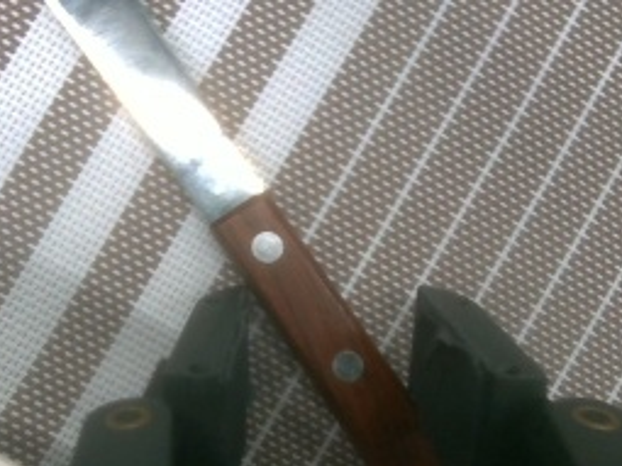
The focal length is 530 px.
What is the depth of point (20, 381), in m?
0.110
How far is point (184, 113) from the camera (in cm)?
11.1
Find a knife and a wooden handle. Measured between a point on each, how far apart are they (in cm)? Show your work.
Knife: pixel (110, 28), depth ≈ 10.9 cm
Wooden handle: pixel (359, 384), depth ≈ 9.3 cm
Difference across the image ≈ 8.6 cm
Depth difference = 10.9 - 9.3 = 1.6 cm
Distance = √(difference across the image² + depth difference²) = √(8.6² + 1.6²) = 8.7 cm
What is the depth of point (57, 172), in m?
0.109
